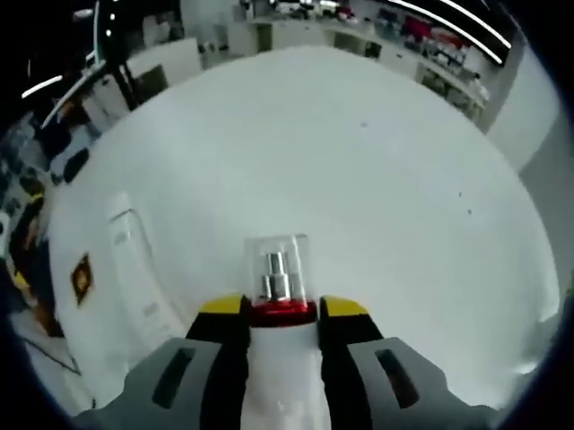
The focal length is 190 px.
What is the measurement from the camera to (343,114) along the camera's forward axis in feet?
0.94

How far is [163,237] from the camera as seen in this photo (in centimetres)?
17.7

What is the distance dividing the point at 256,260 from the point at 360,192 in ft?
0.45

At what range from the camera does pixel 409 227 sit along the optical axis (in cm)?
18.7

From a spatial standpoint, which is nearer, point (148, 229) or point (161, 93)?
point (148, 229)

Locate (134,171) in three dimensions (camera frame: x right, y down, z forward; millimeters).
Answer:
(-240, -68, 226)

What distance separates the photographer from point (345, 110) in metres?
0.29

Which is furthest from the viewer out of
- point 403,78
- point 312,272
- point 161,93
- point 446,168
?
point 403,78

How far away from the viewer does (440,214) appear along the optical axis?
197mm

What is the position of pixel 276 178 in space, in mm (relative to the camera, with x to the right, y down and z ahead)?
(-10, -41, 214)

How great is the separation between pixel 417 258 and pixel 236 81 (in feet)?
1.60

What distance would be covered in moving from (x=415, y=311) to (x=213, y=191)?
0.26 m

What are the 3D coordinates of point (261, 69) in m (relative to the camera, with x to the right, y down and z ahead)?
(-0.065, -0.390, 0.400)

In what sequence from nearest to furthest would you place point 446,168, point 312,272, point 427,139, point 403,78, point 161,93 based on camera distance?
point 312,272, point 446,168, point 427,139, point 161,93, point 403,78

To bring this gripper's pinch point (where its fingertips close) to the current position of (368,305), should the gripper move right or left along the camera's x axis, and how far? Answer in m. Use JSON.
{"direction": "right", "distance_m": 0.065}

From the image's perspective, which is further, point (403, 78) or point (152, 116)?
point (403, 78)

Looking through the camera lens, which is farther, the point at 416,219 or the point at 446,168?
the point at 446,168

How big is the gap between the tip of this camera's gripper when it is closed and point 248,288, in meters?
0.05

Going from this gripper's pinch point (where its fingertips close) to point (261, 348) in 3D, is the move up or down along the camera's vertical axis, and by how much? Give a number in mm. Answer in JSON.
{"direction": "down", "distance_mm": 56}

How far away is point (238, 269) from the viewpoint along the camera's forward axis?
6.51 inches

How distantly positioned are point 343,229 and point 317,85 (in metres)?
0.34

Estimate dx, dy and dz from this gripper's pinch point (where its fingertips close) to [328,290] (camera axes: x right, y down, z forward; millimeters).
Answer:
(27, 12, 30)

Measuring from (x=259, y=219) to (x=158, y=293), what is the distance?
0.13m

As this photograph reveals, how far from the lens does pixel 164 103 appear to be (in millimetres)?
331

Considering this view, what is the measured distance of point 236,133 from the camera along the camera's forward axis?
0.25m

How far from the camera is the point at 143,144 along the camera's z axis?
257 millimetres

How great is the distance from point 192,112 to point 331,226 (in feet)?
1.06
